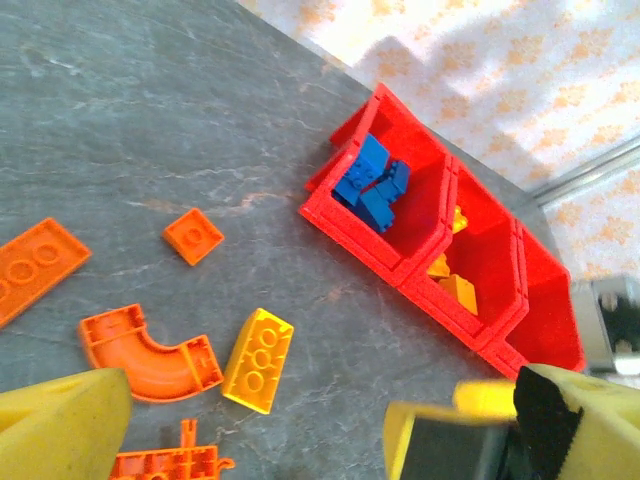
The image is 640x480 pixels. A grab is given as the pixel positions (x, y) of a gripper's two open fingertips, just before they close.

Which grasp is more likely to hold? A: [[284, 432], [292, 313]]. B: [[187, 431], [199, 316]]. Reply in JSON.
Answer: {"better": "B", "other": "slips"}

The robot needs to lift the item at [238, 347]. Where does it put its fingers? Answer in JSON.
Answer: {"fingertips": [[175, 425], [194, 322]]}

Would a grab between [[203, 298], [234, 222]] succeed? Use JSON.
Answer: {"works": false, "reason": "slips"}

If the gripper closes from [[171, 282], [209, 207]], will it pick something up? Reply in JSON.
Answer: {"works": true}

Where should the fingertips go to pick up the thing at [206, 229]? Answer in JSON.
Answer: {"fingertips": [[164, 212], [215, 266]]}

